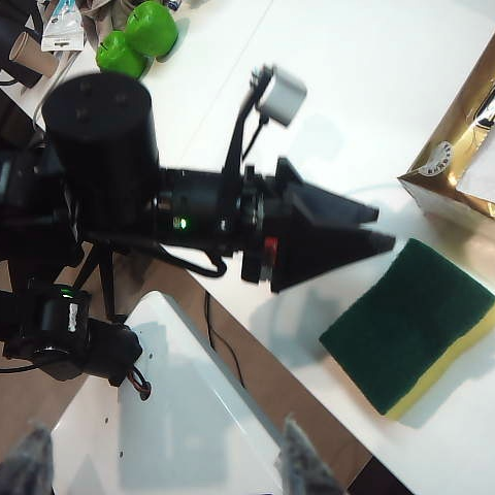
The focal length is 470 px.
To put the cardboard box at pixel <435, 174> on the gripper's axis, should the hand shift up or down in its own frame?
Down.
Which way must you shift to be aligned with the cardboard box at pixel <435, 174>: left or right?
Right.
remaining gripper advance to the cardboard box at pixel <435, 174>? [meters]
About 0.214 m.
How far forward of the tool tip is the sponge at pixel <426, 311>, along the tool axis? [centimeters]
About 17.9 cm.
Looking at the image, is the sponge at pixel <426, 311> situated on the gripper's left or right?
Right.
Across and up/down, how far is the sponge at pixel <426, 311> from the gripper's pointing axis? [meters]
0.143 m right and 0.114 m down.
